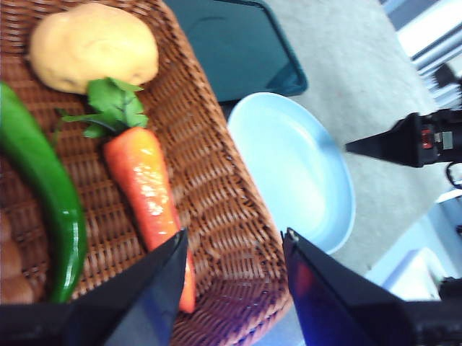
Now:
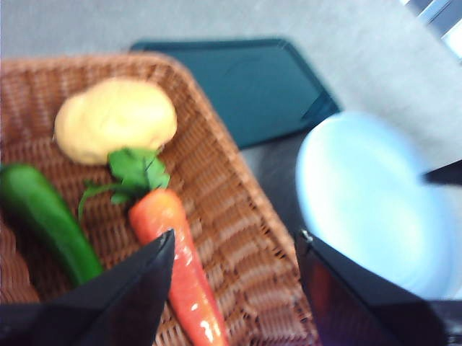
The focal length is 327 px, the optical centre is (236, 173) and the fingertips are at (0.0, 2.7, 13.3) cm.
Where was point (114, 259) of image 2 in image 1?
[86, 192]
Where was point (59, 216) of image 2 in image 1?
[36, 139]
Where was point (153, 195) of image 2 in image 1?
[132, 132]
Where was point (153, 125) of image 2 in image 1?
[136, 61]
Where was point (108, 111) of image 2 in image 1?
[93, 35]
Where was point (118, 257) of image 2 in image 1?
[90, 191]
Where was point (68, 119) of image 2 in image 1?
[49, 37]
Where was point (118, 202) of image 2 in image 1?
[93, 136]
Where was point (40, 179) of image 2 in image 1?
[15, 98]
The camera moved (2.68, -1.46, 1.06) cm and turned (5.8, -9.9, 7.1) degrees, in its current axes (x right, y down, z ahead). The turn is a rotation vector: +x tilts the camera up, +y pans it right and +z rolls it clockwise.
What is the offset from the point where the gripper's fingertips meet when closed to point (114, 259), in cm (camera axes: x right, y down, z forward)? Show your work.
Same point in image 1: (86, 192)
Lens distortion: small
Without the rotation = (86, 192) rotated by (-5.8, 9.9, -7.1) degrees = (154, 238)
Disparity in x = 154 − 114 = 40 px
Pixels from centre = 154 − 236 = -82 px
Depth = (focal length × move right − pixels from centre × move ahead) / disparity = (327 × 2.68 − (-82) × 1.06) / 40 = (876.36 − (-86.92)) / 40 = 963.28 / 40 = 24.1 cm
Right of the camera = (x − centre x) × depth / focal length = (114 − 236) × 24.1 / 327 = -9.0 cm
Down from the camera = (y − centre y) × depth / focal length = (259 − 173) × 24.1 / 327 = 6.3 cm
From the fingertips = (right, down, depth) − fingertips = (-9.0, 6.3, 24.1) − (0.0, 2.7, 13.3) = (-9.0, 3.6, 10.8) cm
Would the fingertips close on that exact spot? no
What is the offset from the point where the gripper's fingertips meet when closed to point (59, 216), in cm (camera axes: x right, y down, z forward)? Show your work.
Same point in image 1: (36, 139)
Lens distortion: small
Without the rotation = (36, 139) rotated by (-5.8, 9.9, -7.1) degrees = (107, 193)
Disparity in x = 107 − 59 = 48 px
Pixels from centre = 107 − 236 = -129 px
Depth = (focal length × move right − pixels from centre × move ahead) / disparity = (327 × 2.68 − (-129) × 1.06) / 48 = (876.36 − (-136.74)) / 48 = 1013.1 / 48 = 21.1 cm
Right of the camera = (x − centre x) × depth / focal length = (59 − 236) × 21.1 / 327 = -11.4 cm
Down from the camera = (y − centre y) × depth / focal length = (216 − 173) × 21.1 / 327 = 2.8 cm
From the fingertips = (right, down, depth) − fingertips = (-11.4, 2.8, 21.1) − (0.0, 2.7, 13.3) = (-11.4, 0.1, 7.8) cm
Would the fingertips close on that exact spot? no
